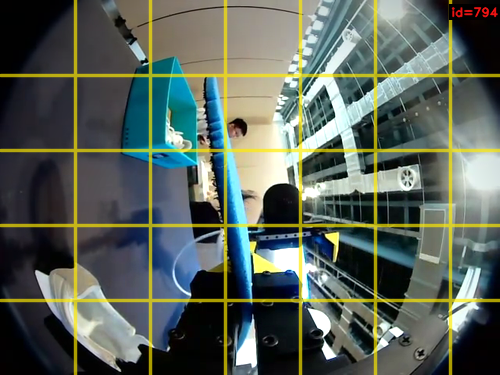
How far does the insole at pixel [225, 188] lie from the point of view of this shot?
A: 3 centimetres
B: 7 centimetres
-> B
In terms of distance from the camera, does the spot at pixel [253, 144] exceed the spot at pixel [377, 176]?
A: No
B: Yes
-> A
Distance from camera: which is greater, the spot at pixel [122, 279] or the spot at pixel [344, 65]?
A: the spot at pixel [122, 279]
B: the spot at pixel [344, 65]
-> B
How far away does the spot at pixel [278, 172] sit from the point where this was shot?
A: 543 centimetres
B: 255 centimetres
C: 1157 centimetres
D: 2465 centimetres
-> B
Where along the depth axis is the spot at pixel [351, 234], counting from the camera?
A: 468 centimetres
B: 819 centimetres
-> A
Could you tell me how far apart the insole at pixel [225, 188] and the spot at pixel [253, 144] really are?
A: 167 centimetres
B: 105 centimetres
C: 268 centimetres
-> C
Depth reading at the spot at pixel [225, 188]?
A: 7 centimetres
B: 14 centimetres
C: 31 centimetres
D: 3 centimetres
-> A
